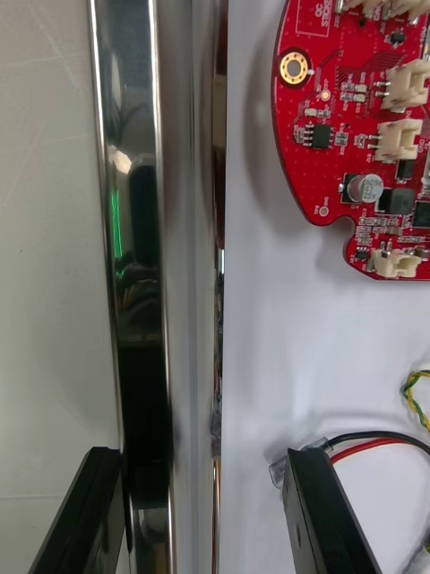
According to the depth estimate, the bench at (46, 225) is 9.7 cm from the camera.
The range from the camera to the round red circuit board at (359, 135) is 7.9 cm.
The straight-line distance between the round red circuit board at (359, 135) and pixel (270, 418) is 8.4 cm.
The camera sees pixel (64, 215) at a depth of 9.6 cm.
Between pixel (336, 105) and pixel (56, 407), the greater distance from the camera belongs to pixel (56, 407).
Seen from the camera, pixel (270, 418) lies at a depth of 11.2 cm.
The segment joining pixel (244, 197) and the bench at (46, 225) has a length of 5.5 cm.
